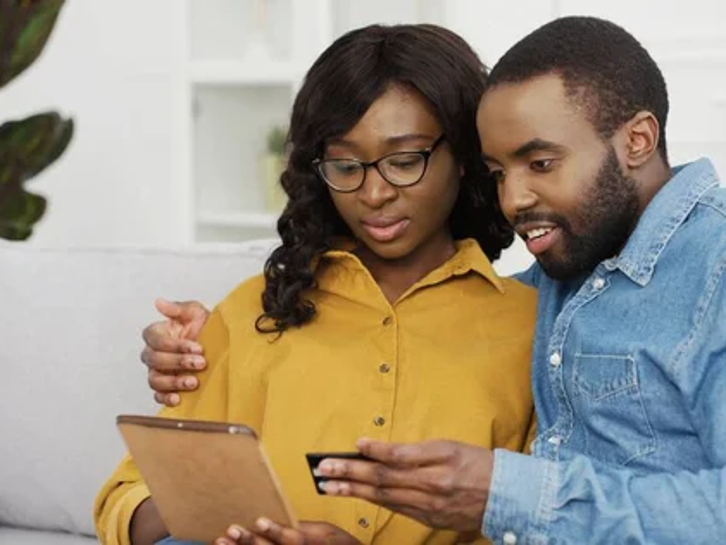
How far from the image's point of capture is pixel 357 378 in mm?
1810

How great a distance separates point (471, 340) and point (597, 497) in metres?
0.43

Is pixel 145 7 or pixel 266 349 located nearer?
pixel 266 349

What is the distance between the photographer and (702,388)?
4.79 ft

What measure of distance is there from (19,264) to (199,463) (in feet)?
2.93

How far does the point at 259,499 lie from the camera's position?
1.56 meters

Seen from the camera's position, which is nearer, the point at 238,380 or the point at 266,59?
the point at 238,380

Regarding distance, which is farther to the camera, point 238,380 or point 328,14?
point 328,14

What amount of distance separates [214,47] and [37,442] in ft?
7.39

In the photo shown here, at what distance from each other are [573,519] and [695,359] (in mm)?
189

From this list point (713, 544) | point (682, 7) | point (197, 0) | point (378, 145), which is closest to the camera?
point (713, 544)

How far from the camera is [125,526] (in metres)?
1.84

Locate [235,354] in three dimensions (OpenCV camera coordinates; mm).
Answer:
(-150, 97, 1862)

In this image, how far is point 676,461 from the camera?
1520 mm

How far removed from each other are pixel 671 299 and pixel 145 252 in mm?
1006

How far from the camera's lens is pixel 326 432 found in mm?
1799

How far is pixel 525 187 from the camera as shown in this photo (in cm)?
157

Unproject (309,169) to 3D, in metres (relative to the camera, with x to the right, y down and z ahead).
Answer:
(-0.06, -0.12, 1.86)

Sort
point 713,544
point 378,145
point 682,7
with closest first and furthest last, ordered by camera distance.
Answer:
point 713,544
point 378,145
point 682,7

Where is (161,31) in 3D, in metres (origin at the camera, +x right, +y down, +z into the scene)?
(-0.56, -0.67, 4.37)

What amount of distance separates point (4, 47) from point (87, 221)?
139 cm

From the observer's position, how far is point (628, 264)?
1562mm

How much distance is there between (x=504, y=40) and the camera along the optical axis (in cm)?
379
